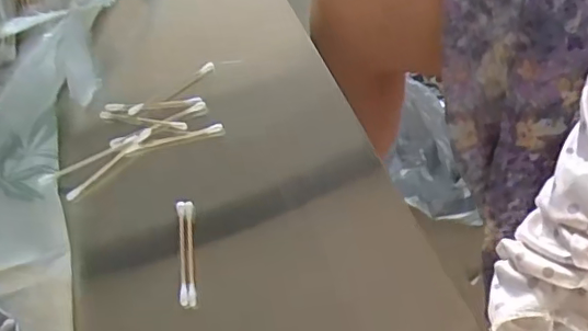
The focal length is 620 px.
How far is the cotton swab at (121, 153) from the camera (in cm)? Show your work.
Edges: (67, 192), (148, 138)
Physical size: about 6.8 cm
Size in the image = sqrt((148 - 67)^2 + (192 - 138)^2) = 97 px
Depth = focal length * physical size / size in the image = 620 * 6.8 / 97 = 43.5 cm
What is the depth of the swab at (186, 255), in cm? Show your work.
Edges: (185, 201), (188, 308)
Physical size: about 6.7 cm
Size in the image = sqrt((188 - 185)^2 + (308 - 201)^2) = 107 px
Depth = focal length * physical size / size in the image = 620 * 6.7 / 107 = 38.8 cm
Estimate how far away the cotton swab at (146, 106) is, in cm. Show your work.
Edges: (104, 108), (203, 101)
Physical size: about 7.3 cm
Size in the image = sqrt((203 - 104)^2 + (108 - 101)^2) = 99 px
Depth = focal length * physical size / size in the image = 620 * 7.3 / 99 = 45.7 cm
